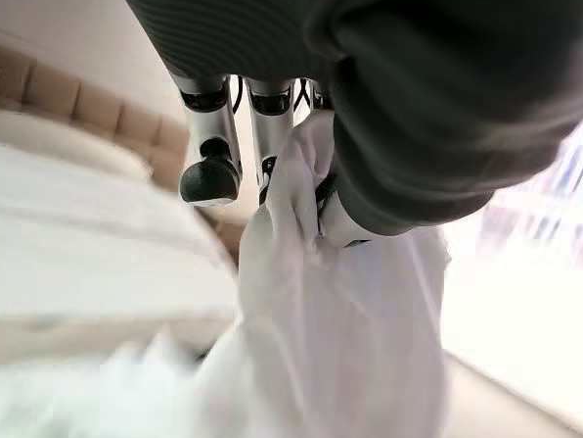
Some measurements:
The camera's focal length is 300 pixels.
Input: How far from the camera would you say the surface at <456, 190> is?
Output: 76 millimetres
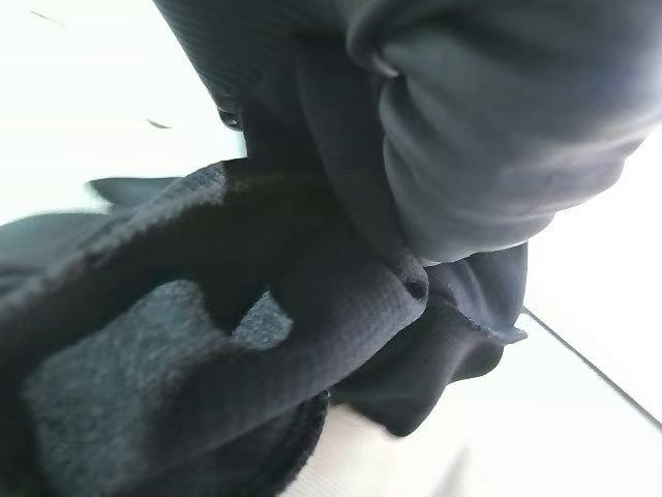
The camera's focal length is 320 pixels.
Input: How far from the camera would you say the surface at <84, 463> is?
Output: 70 millimetres
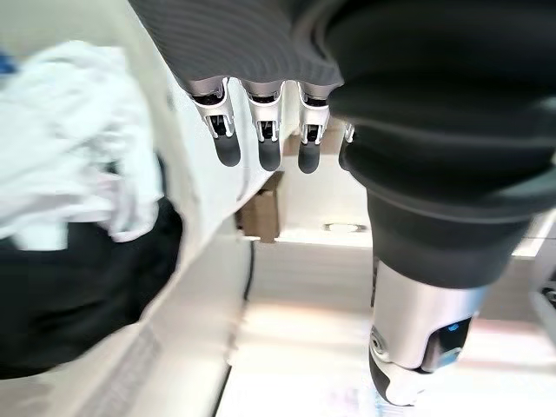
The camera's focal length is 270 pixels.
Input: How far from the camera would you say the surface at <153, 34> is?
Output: 72 millimetres
